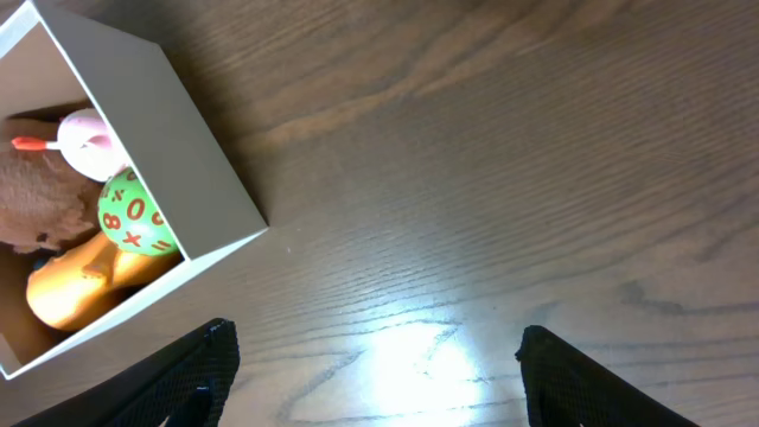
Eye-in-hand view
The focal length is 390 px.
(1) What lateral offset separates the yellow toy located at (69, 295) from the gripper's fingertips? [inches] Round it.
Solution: 9 to the left
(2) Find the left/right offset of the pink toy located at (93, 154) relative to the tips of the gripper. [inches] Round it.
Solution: 8 to the left
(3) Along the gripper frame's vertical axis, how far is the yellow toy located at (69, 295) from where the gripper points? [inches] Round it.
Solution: 4 down
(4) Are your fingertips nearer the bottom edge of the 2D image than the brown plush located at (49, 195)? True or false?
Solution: true
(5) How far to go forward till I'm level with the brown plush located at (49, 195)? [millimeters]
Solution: 198
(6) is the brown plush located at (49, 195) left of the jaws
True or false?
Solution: true
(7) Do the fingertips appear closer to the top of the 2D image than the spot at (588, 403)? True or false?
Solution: true
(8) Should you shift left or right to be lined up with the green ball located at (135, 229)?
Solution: left
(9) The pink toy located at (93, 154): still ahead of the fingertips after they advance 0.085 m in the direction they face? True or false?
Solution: true
